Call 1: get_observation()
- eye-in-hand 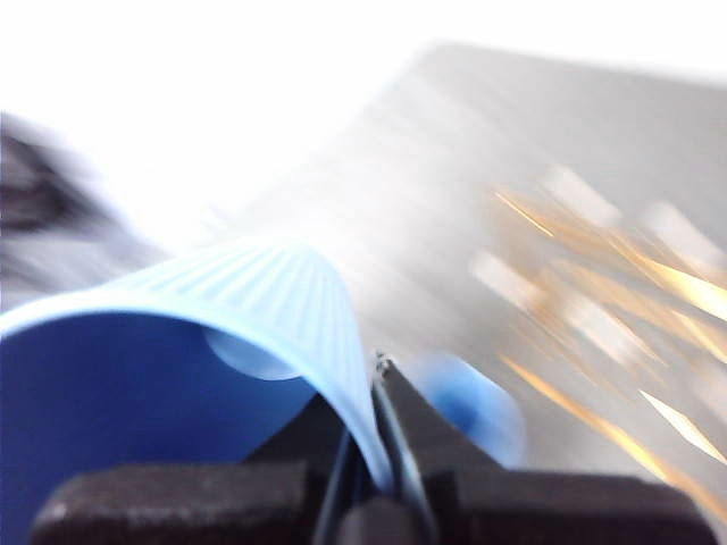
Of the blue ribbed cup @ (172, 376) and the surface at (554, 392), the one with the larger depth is the surface at (554, 392).
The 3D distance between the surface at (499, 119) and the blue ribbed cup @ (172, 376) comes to 0.677 m.
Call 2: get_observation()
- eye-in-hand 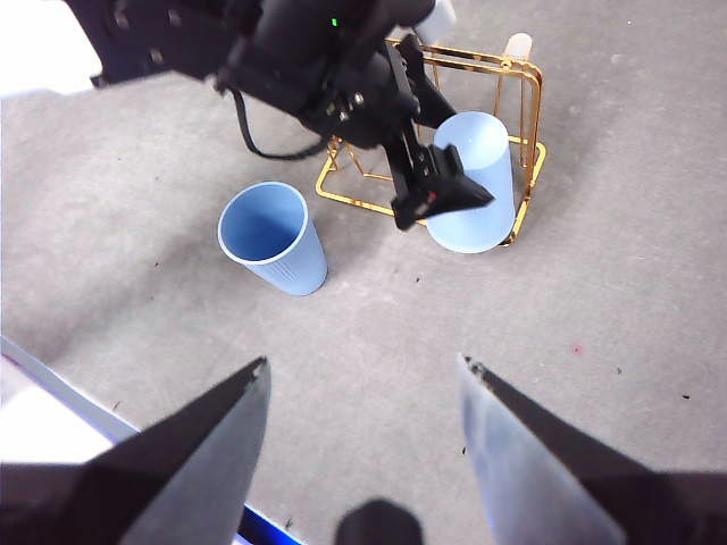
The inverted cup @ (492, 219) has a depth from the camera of 0.429 m.
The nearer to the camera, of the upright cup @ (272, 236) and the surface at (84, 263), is the upright cup @ (272, 236).
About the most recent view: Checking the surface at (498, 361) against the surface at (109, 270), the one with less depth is the surface at (498, 361).
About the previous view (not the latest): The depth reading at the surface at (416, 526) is 0.068 m.
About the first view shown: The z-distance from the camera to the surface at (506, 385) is 0.506 m.
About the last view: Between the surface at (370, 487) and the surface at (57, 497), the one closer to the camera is the surface at (57, 497).
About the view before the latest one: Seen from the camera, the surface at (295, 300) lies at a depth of 0.115 m.
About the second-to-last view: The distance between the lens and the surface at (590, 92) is 0.700 m.
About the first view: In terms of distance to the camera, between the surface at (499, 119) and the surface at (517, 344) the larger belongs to the surface at (499, 119).
